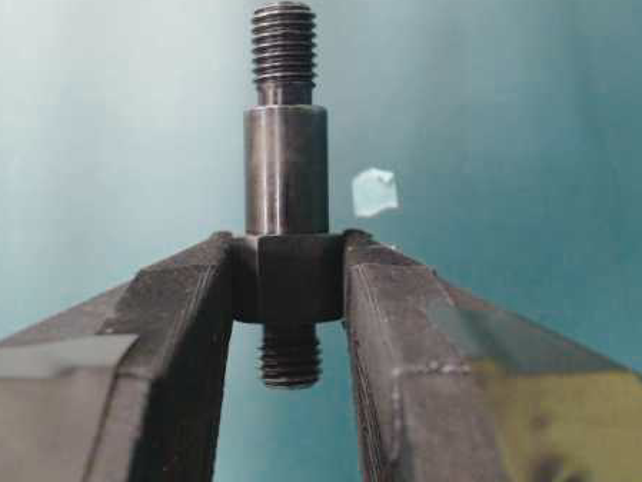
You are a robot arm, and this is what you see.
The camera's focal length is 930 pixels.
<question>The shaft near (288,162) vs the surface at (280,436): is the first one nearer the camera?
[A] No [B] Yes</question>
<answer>[B] Yes</answer>
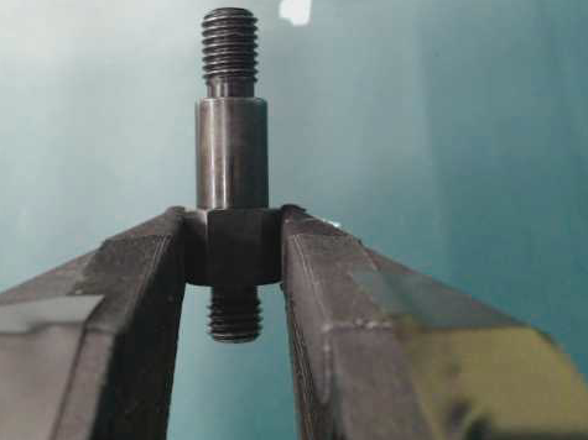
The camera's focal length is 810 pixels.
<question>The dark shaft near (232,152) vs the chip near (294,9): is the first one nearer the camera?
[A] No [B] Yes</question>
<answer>[B] Yes</answer>
